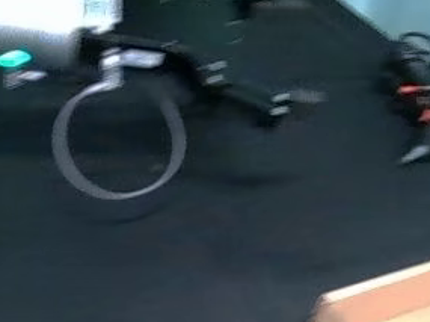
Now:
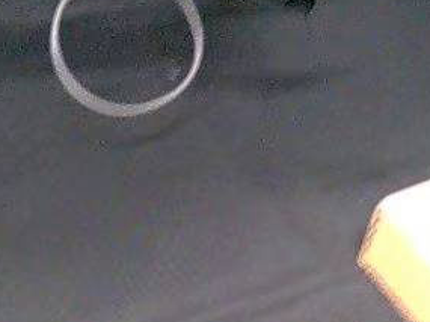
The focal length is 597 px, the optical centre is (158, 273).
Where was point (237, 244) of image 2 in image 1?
[204, 319]
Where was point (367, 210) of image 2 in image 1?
[312, 299]
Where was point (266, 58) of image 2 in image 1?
[234, 160]
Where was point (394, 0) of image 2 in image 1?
[343, 122]
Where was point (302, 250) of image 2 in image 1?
out of view
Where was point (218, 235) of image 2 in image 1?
[187, 310]
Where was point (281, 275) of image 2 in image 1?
out of view
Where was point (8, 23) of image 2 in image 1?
[11, 108]
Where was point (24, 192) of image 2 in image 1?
[21, 260]
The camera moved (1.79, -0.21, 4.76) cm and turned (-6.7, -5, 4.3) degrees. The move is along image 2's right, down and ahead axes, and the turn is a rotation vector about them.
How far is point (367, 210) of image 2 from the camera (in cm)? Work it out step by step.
Match in image 1: (312, 299)
Lens distortion: small
Without the rotation = (312, 299) rotated by (6.7, 5, -4.3) degrees = (368, 215)
Shift in y = 215 - 210 = 5 px, too small to triangulate
Depth ≈ 31.7 cm
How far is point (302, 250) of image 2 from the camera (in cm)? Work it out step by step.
Match in image 1: out of view, so can't triangulate
Depth ≈ 30.1 cm
